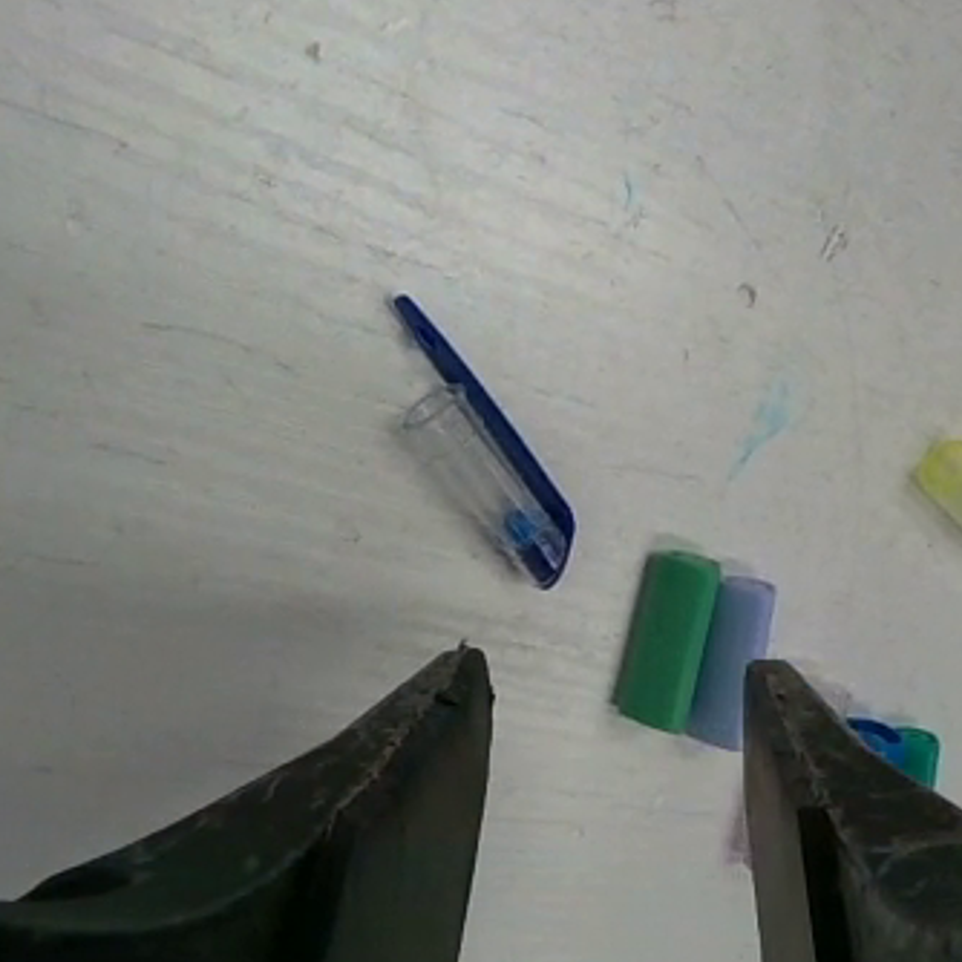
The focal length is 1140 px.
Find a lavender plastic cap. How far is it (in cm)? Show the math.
Pixel: (747, 600)
Endpoints: (714, 743), (751, 580)
Size in pixels = √((751 − 714)² + (743 − 580)²) = 167 px
Physical size ≈ 3.0 cm
Depth = focal length × physical size / size in pixels = 1140 × 3.0 / 167 = 20.5 cm
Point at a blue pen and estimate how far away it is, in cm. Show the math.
Pixel: (473, 442)
Endpoints: (435, 470), (506, 417)
Size in pixels = √((506 − 435)² + (470 − 417)²) = 89 px
Physical size ≈ 1.4 cm
Depth = focal length × physical size / size in pixels = 1140 × 1.4 / 89 = 17.9 cm
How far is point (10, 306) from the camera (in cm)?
14.8
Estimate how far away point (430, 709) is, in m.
0.12
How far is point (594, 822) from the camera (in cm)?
20.8
